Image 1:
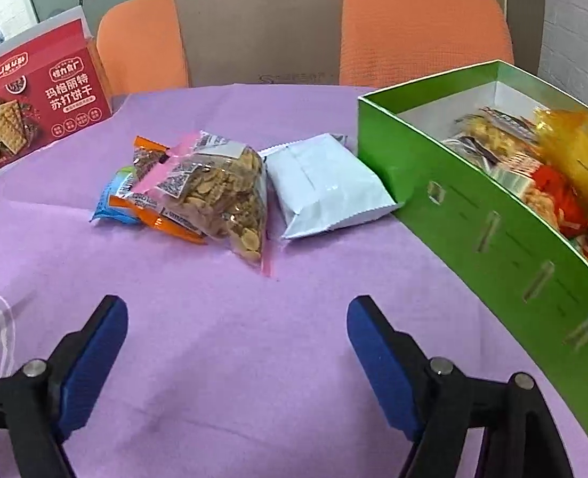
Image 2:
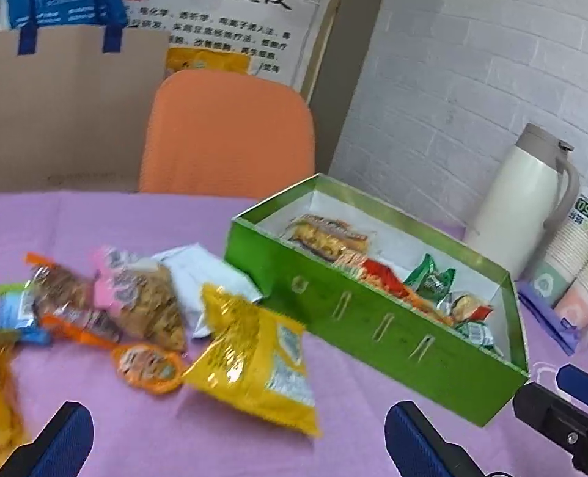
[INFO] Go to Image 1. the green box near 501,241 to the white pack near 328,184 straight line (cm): 11
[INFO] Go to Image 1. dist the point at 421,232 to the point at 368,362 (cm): 12
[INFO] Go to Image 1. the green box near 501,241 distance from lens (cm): 13
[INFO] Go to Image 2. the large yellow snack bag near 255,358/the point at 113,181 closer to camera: large yellow snack bag near 255,358
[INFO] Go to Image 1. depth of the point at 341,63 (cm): 54
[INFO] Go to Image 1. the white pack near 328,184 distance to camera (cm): 20
